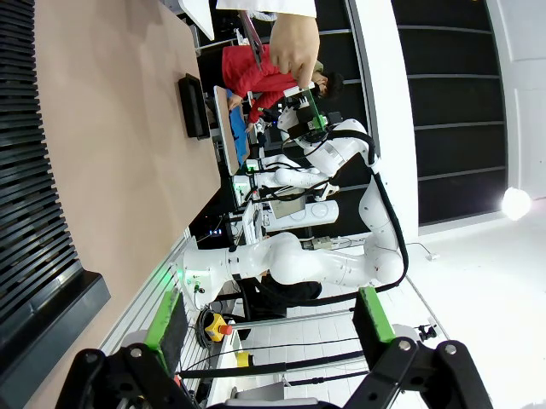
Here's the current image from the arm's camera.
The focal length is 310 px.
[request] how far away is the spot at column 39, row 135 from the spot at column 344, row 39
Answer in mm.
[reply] That's roughly 5071mm.
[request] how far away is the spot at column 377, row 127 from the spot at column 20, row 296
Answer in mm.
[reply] That's roughly 5017mm.
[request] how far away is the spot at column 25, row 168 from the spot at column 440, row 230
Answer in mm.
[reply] That's roughly 6067mm.
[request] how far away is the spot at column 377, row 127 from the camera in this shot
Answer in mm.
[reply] It's about 4629mm away.
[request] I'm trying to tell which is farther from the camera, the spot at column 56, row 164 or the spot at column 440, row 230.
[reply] Looks like the spot at column 440, row 230.
